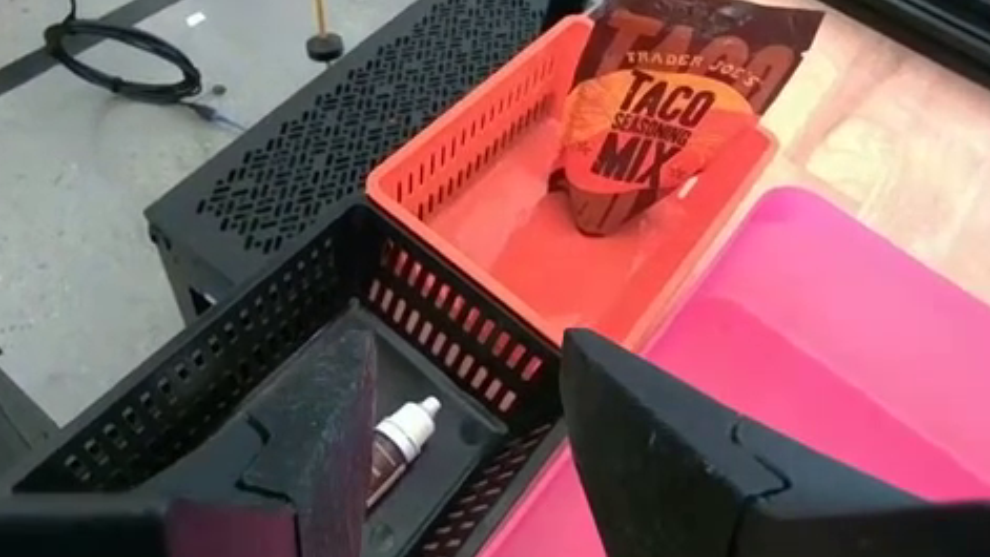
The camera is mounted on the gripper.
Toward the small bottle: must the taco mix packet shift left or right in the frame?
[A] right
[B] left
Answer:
B
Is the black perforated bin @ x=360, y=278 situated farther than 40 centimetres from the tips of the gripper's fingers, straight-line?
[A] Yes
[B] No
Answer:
B
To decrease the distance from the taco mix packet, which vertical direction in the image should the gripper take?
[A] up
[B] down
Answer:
A
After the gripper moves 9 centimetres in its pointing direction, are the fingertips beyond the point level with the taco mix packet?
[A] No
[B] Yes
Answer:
A
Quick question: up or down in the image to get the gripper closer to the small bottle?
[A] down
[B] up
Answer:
A
